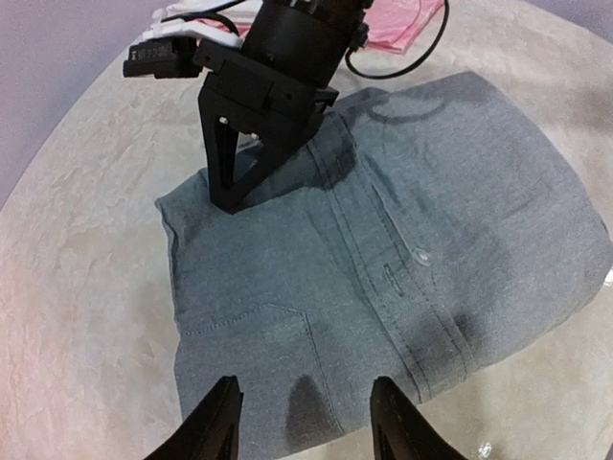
the depth at the surface at (62, 229)? Roughly is fine.
Answer:
284 mm
the depth at the surface at (510, 219)? Roughly is fine.
Answer:
158 mm
In terms of distance from the camera, by what margin does the surface at (89, 89) exceed the surface at (260, 37)? Roughly is fine.
Answer:
234 mm
Measure the surface at (534, 145) to the surface at (290, 405), straight line. Roughly is fine.
Answer:
213 mm
Farther one, the surface at (319, 252) or the surface at (290, 405)?
Answer:
the surface at (319, 252)
Distance of the surface at (534, 145) from the lens? Roughly is fine.
Answer:
169 mm
